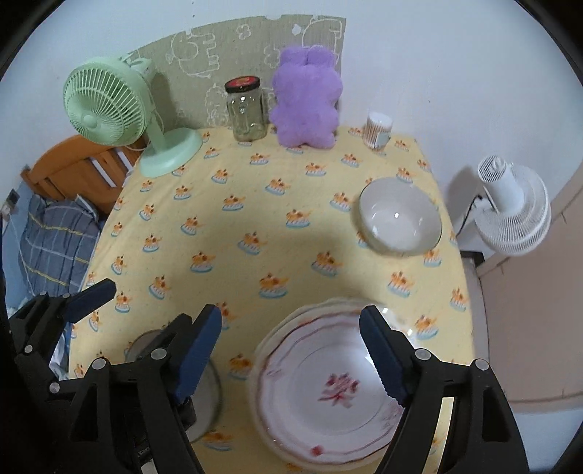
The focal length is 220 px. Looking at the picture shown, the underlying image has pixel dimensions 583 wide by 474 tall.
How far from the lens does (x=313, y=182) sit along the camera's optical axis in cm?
39.0

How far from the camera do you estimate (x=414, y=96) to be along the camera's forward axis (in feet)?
1.23

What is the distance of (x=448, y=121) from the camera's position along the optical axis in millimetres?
405

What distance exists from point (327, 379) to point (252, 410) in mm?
92

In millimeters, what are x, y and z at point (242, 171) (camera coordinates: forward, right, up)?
(408, -91, 150)

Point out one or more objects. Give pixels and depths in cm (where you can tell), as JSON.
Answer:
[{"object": "white bowl", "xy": [399, 219], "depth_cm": 31.9}, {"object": "white fan", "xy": [510, 207]}]

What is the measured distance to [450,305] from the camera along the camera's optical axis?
0.28 meters

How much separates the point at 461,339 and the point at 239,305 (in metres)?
0.34

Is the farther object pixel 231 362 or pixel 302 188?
pixel 302 188

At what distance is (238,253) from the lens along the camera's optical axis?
329mm

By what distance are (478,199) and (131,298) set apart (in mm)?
818

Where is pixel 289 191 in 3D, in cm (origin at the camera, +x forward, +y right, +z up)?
(38.1, -0.1, 10.1)

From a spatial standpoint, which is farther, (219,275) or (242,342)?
(219,275)

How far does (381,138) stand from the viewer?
410 millimetres

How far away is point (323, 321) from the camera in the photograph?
0.23m

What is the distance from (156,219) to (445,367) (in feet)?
1.46

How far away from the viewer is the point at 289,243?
334 millimetres
